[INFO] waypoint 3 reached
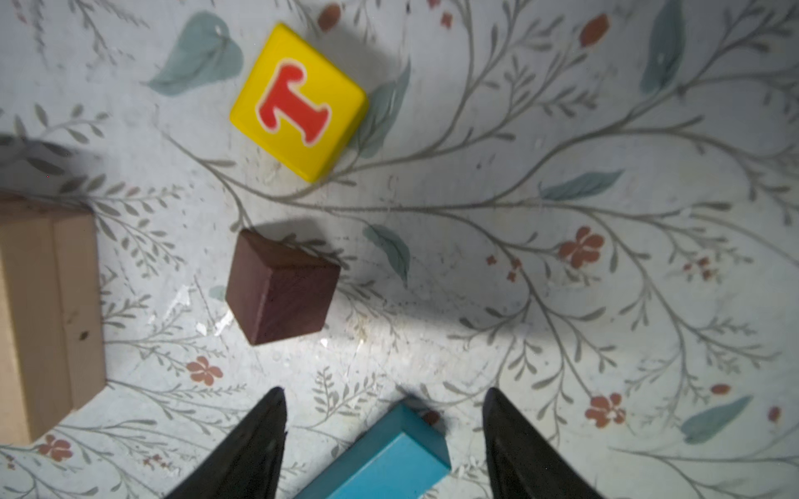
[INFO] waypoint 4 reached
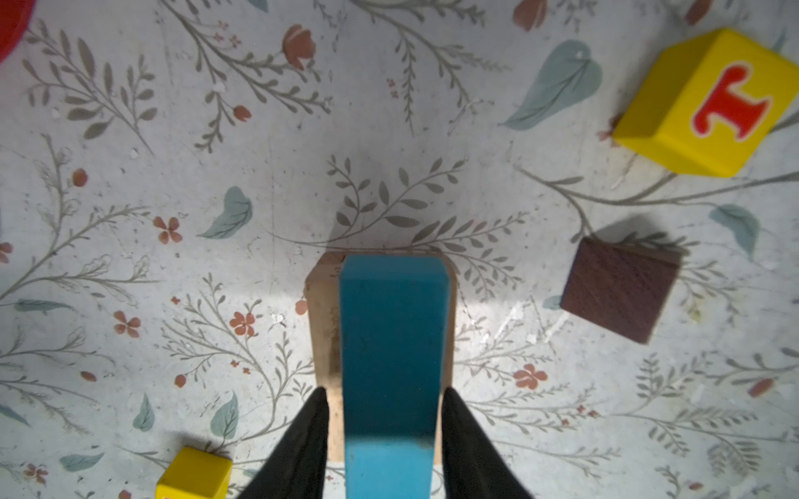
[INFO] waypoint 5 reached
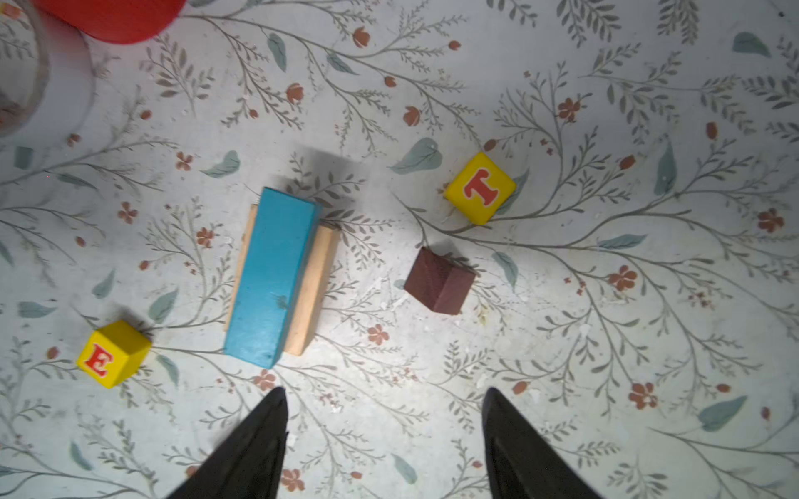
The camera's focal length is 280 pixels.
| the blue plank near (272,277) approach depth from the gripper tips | 6.5cm |
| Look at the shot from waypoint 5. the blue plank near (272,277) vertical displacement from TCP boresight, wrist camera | up: 0.6cm |
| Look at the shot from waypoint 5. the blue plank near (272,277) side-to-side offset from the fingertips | left: 5.8cm |
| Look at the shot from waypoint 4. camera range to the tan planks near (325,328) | 9.5cm |
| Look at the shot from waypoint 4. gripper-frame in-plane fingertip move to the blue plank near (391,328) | right: 0.3cm, then up: 3.3cm |
